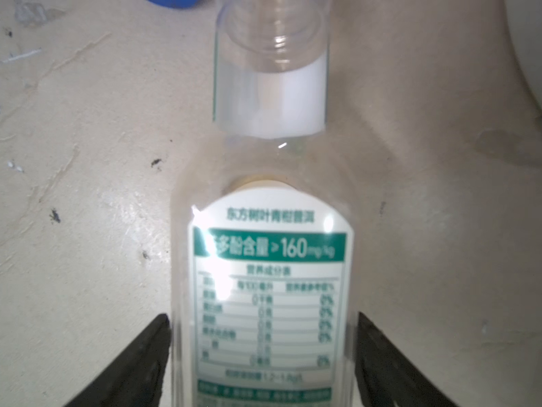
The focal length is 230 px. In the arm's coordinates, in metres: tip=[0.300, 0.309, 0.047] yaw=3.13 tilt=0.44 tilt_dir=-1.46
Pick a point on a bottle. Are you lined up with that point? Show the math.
Bottle: at (264, 212)
Where the gripper would land: (256, 334)
Offset right in the image ≈ 0.004 m
Offset up in the image ≈ 0.049 m
Image right, in the arm's axes = (cos(yaw), sin(yaw)) = (cos(3.13), sin(3.13)) = (-1.000, 0.012)
Image up, in the arm's axes = (-sin(yaw), cos(yaw)) = (-0.012, -1.000)
Move = offset right × image right + offset up × image up = 0.004 × (-1.000, 0.012) + 0.049 × (-0.012, -1.000) = (-0.005, -0.049) m
Target = tip + move = (0.300, 0.309) + (-0.005, -0.049) = (0.295, 0.260) m
Length of the move = √((-0.005)² + (-0.049)²) = 0.049 m
Lined up (within 0.02 m)? 0.049 ≥ 0.02, so no
